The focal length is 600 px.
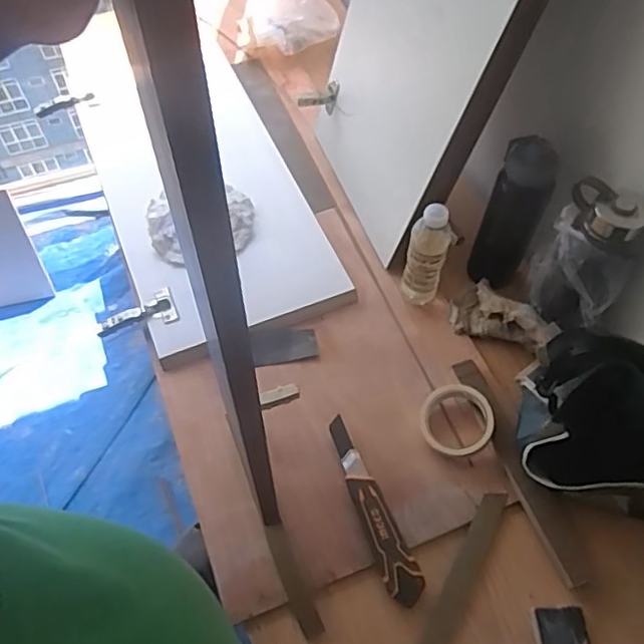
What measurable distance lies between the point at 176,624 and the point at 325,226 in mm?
752

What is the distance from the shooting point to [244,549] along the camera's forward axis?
29.32 inches

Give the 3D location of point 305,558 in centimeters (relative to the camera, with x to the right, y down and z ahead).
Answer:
(-2.1, 29.3, 74.4)

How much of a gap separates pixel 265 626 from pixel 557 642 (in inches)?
13.16

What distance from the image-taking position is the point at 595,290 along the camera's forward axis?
2.466ft

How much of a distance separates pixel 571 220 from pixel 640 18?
259 millimetres

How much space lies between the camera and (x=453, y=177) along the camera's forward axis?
2.750 feet

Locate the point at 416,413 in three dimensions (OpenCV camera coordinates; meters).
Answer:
(0.132, 0.127, 0.834)

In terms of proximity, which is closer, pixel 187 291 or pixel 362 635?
pixel 362 635

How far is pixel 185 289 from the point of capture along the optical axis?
915mm

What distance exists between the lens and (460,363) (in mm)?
860

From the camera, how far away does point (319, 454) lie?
2.592ft

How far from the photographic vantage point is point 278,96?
119.7 centimetres

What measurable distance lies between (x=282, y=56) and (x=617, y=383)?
0.933 meters

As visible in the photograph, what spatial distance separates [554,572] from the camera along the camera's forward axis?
730 mm

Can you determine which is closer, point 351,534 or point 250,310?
point 351,534

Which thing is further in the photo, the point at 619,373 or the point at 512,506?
the point at 512,506

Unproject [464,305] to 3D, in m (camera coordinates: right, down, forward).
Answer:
(0.221, -0.026, 0.928)

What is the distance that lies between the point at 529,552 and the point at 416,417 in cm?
21.6

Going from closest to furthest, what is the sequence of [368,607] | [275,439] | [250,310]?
[368,607]
[275,439]
[250,310]

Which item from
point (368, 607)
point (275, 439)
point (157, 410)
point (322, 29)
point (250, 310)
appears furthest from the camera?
point (157, 410)

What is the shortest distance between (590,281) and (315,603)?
515mm

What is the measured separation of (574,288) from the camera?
0.766 metres
